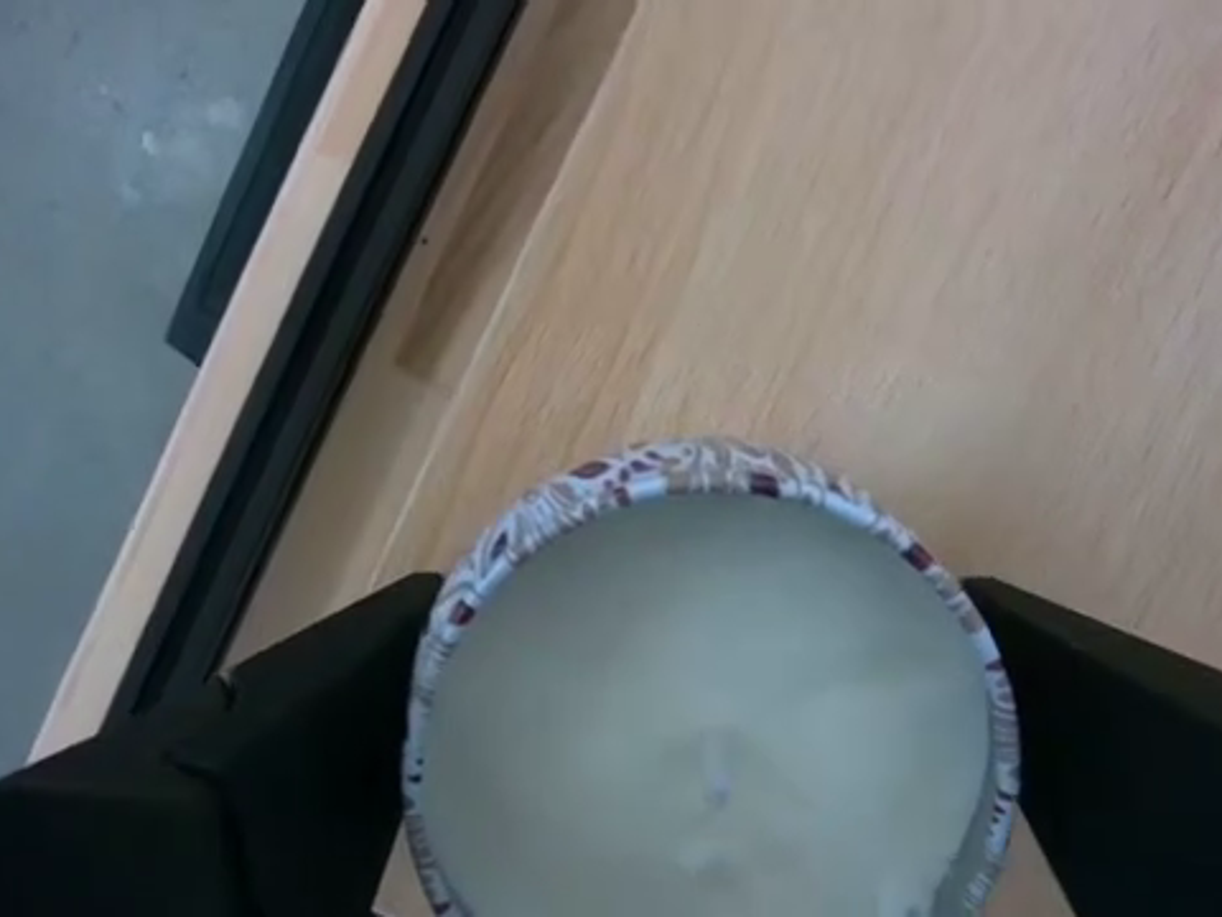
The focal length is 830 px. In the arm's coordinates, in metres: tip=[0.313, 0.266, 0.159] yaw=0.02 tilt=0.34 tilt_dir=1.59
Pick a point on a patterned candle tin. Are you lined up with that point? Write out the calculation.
Patterned candle tin: at (706, 701)
Going straight down, the gripper lands at: (706, 608)
Offset right in the image ≈ -0.002 m
Offset up in the image ≈ -0.004 m
Image right, in the arm's axes = (cos(yaw), sin(yaw)) = (cos(0.02), sin(0.02)) = (1.000, 0.020)
Image up, in the arm's axes = (-sin(yaw), cos(yaw)) = (-0.020, 1.000)
Move = offset right × image right + offset up × image up = -0.002 × (1.000, 0.020) + (-0.004) × (-0.020, 1.000) = (-0.002, -0.004) m
New position = tip + move = (0.313, 0.266) + (-0.002, -0.004) = (0.311, 0.262) m
Length of the move = √((-0.002)² + (-0.004)²) = 0.004 m
Lined up (within 0.02 m)? 0.004 < 0.02, so yes
